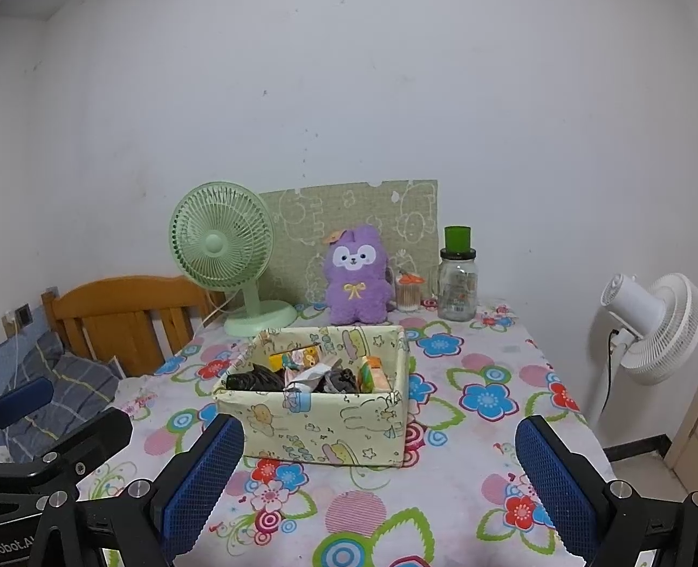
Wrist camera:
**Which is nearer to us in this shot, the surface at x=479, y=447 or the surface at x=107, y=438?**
surface at x=107, y=438

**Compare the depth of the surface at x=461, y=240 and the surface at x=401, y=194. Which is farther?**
surface at x=401, y=194

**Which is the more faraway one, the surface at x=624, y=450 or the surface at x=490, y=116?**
surface at x=624, y=450

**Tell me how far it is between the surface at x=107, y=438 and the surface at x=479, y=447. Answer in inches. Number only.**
13.7

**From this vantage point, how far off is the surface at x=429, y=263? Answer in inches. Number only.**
30.2

